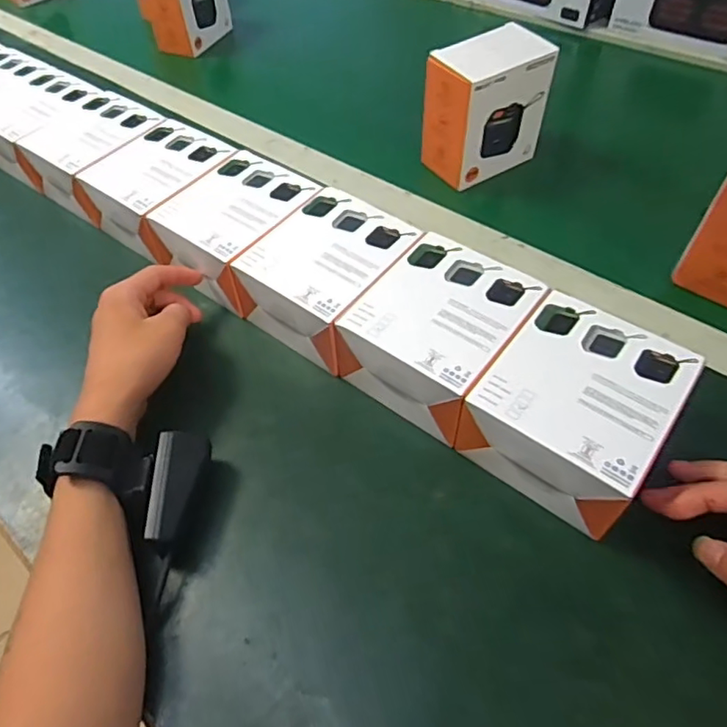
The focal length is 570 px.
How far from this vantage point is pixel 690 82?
69.5 centimetres

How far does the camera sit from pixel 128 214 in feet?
1.511

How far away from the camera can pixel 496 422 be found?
13.07 inches

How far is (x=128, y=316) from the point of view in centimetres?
37.2

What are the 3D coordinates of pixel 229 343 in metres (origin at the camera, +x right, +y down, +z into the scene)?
(-0.106, -0.016, 0.441)

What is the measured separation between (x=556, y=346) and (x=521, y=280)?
0.185 feet

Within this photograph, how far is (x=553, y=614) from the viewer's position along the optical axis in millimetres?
324

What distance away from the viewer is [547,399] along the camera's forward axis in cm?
33.3

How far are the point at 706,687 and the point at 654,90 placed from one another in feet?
2.244

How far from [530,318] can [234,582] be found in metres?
0.243

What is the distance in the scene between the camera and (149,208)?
1.469 ft

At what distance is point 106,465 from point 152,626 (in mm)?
93

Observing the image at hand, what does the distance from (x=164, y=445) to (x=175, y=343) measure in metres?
0.073

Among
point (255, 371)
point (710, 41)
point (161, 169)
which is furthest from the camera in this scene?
point (710, 41)

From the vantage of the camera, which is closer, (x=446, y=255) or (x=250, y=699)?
(x=250, y=699)

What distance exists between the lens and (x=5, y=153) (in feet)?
1.787

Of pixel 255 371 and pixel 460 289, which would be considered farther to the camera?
pixel 255 371

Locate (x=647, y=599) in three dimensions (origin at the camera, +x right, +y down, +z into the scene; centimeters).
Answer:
(15.3, 12.7, 32.5)

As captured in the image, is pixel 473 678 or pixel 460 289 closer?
pixel 473 678

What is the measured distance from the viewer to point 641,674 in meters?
0.310

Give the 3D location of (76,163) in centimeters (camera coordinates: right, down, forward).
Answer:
(-25.8, -18.0, 48.5)

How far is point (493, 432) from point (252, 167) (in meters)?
0.300

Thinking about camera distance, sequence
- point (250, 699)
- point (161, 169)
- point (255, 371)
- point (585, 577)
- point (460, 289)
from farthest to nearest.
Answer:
1. point (161, 169)
2. point (255, 371)
3. point (460, 289)
4. point (585, 577)
5. point (250, 699)
